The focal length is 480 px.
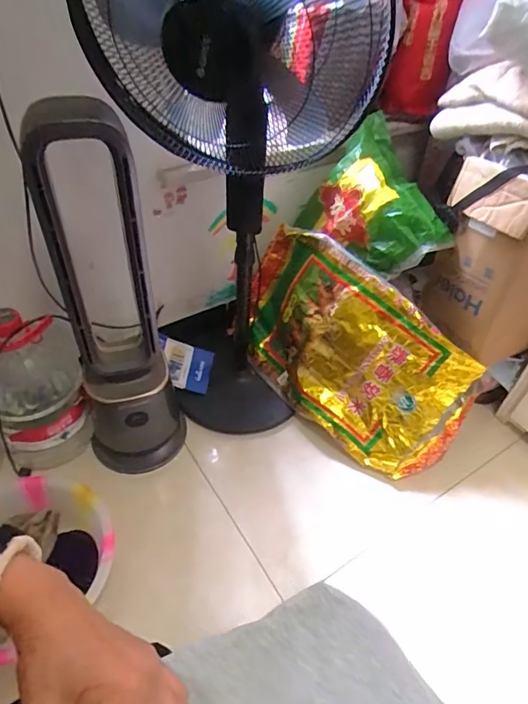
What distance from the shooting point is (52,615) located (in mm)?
335

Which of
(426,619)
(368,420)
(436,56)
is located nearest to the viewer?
(426,619)

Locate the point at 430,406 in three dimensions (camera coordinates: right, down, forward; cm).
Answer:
(42.2, 13.8, 121.1)

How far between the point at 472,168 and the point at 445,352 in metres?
0.43

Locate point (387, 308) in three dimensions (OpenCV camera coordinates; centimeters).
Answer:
(31.2, -11.0, 121.0)

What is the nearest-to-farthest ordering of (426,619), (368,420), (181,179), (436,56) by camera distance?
(426,619)
(181,179)
(368,420)
(436,56)

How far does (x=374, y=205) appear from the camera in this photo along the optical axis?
1.21 meters

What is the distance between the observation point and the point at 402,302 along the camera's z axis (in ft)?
3.95

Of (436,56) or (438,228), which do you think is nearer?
(438,228)

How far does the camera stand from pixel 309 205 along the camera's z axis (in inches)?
56.90

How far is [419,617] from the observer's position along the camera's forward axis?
3.282ft

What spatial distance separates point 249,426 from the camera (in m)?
1.35

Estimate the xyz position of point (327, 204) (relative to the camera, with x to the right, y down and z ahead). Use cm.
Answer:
(18.7, -43.4, 140.4)

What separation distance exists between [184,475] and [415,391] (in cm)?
63.0

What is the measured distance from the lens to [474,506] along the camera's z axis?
1200 mm

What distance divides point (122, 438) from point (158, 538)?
25.2 centimetres

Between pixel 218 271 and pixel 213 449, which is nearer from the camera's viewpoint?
pixel 213 449

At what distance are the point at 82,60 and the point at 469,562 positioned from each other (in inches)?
50.92

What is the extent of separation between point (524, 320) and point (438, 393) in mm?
271

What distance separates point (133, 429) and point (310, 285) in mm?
604

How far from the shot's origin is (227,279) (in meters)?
1.44

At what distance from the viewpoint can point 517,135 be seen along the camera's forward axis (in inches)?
39.74
